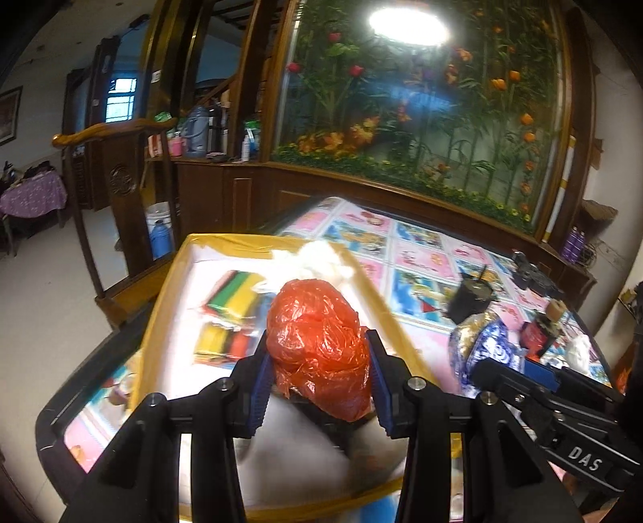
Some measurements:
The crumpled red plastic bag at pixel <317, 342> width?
43 millimeters wide.
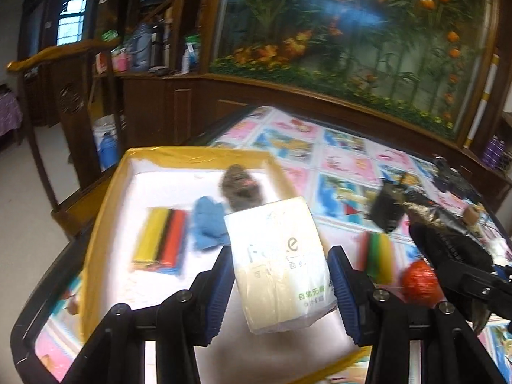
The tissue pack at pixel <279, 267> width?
46 millimeters wide.
